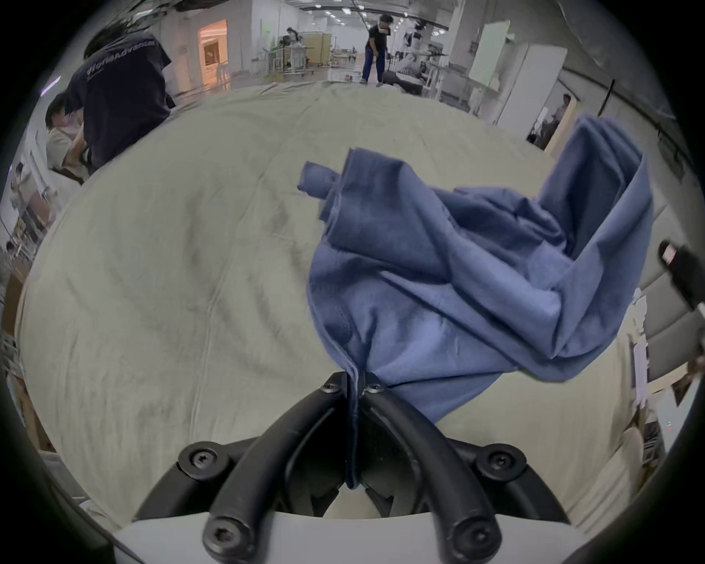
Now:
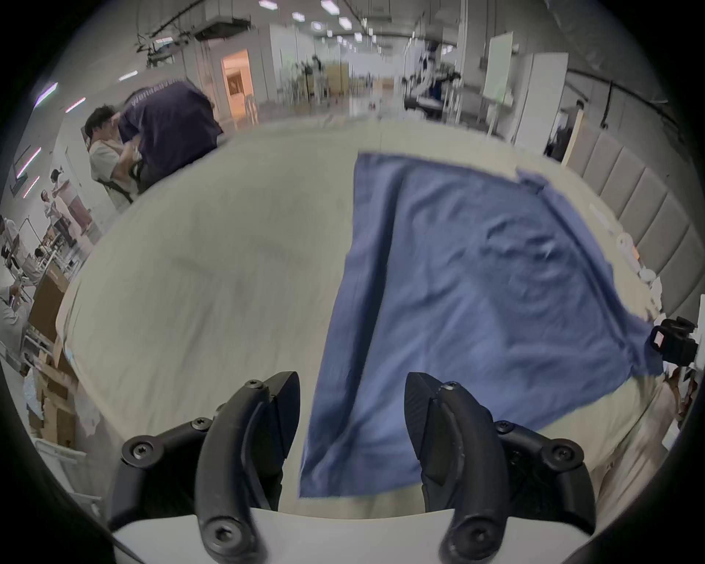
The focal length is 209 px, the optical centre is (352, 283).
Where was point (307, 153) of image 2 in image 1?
[215, 127]
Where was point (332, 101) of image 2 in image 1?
[308, 71]
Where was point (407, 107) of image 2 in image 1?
[384, 82]
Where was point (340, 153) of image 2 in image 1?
[248, 124]
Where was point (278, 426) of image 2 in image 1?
on the gripper
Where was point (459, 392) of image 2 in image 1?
on the gripper
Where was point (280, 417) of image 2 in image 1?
on the gripper
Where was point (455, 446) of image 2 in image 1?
on the gripper
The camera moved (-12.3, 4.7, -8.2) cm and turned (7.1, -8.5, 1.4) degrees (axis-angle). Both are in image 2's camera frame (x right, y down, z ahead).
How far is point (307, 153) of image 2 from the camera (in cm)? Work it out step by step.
Same point in image 1: (215, 127)
Lens distortion: too large to triangulate
Depth ≈ 43.4 cm
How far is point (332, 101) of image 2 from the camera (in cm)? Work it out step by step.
Same point in image 1: (308, 71)
Lens distortion: too large to triangulate
Depth ≈ 389.2 cm
